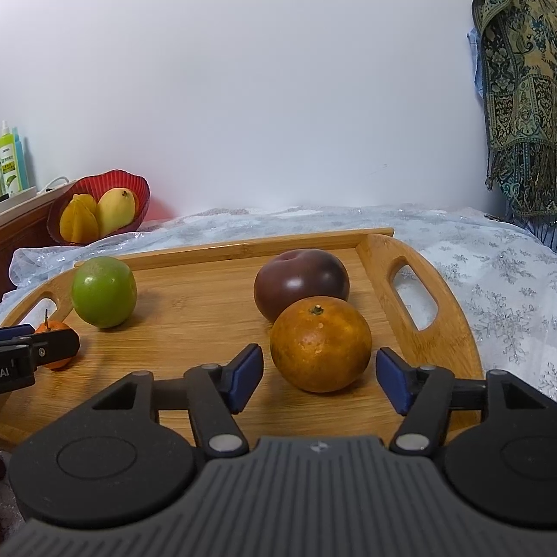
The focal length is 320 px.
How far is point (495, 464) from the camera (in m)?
0.046
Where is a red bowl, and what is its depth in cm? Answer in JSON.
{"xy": [98, 185], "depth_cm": 55.0}
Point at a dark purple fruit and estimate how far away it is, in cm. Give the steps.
Position in the image: (294, 276)
Opposite edges: (254, 294), (344, 267)
Apparent size = sqrt((344 - 254)^2 + (294 - 267)^2) = 94 px
Real size ≈ 6.5 cm
Distance from the camera = focal length * real size / apparent size = 320 * 6.5 / 94 = 22.1 cm
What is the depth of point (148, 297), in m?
0.269
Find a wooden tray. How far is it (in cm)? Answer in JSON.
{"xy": [196, 312], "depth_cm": 24.5}
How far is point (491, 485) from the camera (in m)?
0.041
